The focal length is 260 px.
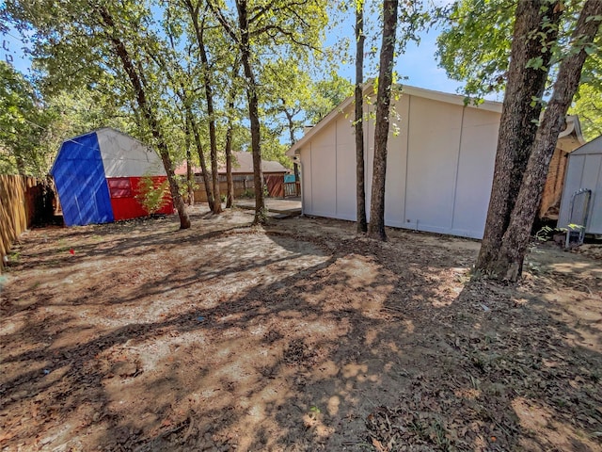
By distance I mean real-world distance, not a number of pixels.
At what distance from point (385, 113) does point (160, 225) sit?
839cm

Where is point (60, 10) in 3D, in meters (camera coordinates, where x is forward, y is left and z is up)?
(5.36, 4.95, 4.42)

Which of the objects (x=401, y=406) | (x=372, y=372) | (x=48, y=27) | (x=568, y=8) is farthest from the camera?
(x=48, y=27)

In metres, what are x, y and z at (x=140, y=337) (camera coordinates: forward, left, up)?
(2.79, 1.72, -1.19)

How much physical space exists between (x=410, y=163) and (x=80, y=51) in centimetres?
893

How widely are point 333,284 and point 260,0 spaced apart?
9.12m

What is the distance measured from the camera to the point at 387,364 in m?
2.27

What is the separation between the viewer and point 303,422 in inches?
68.7

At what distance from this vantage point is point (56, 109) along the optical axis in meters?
12.3

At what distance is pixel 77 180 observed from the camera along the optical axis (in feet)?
30.7

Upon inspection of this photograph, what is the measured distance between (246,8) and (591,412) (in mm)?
10481

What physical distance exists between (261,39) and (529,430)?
34.7 ft

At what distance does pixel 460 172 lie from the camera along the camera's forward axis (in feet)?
22.7

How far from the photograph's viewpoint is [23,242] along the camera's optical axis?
7.00 m

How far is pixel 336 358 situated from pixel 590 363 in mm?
2116

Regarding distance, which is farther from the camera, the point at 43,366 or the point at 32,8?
the point at 32,8

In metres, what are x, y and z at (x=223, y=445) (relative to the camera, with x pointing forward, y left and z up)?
(1.59, 0.47, -1.34)

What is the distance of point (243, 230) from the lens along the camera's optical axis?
812 cm

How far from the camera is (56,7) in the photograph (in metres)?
5.27

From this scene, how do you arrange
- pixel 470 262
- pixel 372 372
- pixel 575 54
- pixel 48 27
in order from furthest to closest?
pixel 48 27
pixel 470 262
pixel 575 54
pixel 372 372

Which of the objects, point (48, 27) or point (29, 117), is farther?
point (29, 117)

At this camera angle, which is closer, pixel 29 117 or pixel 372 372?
pixel 372 372

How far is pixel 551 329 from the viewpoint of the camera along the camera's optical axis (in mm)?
2674
